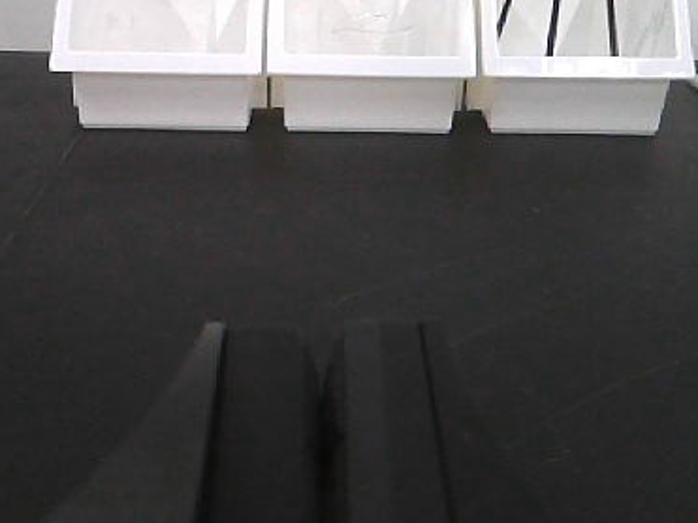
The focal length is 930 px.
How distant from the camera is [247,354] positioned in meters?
0.108

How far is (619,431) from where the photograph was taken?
407mm

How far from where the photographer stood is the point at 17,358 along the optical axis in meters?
0.436

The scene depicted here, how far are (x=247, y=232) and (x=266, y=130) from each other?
6.63 inches

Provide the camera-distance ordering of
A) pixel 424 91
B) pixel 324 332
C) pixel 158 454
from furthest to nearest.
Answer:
1. pixel 424 91
2. pixel 324 332
3. pixel 158 454

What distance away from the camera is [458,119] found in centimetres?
73.1

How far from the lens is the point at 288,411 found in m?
0.098

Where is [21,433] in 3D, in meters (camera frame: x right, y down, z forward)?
(-0.135, 0.070, 0.392)

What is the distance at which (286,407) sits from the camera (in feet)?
0.323

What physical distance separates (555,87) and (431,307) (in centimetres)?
27.1

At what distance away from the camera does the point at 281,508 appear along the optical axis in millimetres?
86

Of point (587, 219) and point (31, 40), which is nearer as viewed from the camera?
point (587, 219)

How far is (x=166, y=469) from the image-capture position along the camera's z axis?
0.086 m

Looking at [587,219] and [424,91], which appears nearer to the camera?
[587,219]

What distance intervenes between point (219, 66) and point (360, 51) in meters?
0.121

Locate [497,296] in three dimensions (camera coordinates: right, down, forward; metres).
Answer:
(0.079, 0.018, 0.499)

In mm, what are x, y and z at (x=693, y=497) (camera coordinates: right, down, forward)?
(131, 89, 374)

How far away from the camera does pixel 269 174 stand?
2.066 ft

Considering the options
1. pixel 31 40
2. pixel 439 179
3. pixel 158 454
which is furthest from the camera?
pixel 31 40

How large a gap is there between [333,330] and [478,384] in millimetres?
78

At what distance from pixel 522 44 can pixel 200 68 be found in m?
0.262

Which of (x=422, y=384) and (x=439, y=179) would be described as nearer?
(x=422, y=384)

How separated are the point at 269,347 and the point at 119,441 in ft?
0.984
